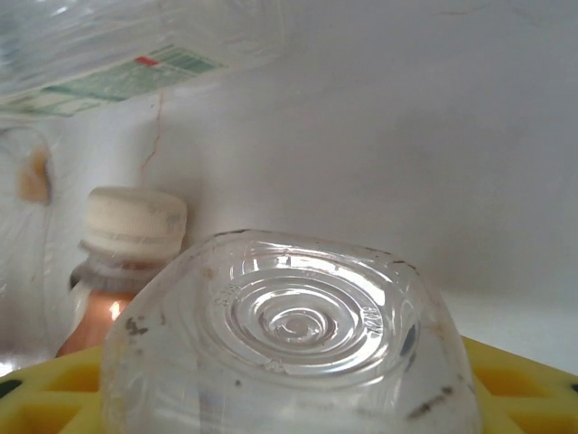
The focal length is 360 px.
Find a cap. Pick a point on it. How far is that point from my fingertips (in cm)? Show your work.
Where the fingertips would meet: pixel (292, 343), depth ≈ 9.4 cm
Cap: pixel (139, 223), depth ≈ 11.0 cm
Ahead = object depth - fingertip depth = 11.0 - 9.4 = 1.6 cm
Right of the fingertips ≈ -4.7 cm
Down from the fingertips ≈ -3.2 cm
Straight-line distance = √(ahead² + right² + down²) = √(1.6² + (-4.7)² + (-3.2)²) = 5.9 cm
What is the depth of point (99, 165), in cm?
14.4
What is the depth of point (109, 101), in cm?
11.6
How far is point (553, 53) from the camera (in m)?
0.089
